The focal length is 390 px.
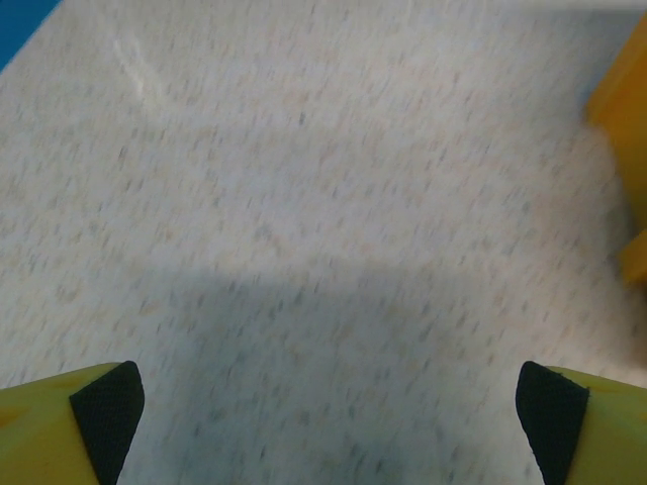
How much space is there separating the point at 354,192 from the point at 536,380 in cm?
12.7

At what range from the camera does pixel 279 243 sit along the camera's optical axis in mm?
183

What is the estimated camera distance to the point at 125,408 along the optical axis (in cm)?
8.7

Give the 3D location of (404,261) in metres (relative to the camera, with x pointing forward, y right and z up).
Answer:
(0.173, 0.036, -0.008)

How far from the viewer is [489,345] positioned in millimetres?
152

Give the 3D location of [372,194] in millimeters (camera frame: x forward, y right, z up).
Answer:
(193, 24, 23)

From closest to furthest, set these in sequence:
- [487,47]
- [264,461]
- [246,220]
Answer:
[264,461] → [246,220] → [487,47]

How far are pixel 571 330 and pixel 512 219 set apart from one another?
0.054 metres

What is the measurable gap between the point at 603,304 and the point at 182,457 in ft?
0.564

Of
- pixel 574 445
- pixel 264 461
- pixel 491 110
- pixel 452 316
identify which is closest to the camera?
pixel 574 445

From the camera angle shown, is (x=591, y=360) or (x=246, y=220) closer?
(x=591, y=360)

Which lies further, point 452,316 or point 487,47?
point 487,47

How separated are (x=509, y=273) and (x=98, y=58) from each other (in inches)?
11.66

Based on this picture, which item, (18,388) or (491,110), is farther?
(491,110)

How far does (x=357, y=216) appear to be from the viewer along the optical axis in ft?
0.614

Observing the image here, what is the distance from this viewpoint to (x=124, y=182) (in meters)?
0.211

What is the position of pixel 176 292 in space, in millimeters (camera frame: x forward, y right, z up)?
(174, -65, -22)

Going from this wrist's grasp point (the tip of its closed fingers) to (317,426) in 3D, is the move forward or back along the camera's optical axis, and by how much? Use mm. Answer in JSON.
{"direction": "forward", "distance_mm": 49}

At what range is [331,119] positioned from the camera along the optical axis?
222 mm

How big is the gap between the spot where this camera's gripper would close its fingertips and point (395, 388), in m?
0.063

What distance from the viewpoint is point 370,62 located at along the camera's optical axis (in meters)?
0.246

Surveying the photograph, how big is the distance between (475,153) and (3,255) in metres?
0.242

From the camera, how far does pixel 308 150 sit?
8.33 inches

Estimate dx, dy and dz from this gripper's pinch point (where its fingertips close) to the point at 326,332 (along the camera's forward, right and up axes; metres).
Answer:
(0.067, 0.000, -0.003)

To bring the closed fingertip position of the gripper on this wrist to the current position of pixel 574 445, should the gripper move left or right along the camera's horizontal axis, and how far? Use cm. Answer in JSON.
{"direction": "right", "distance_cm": 4.5}

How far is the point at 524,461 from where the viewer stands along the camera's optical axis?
0.131m
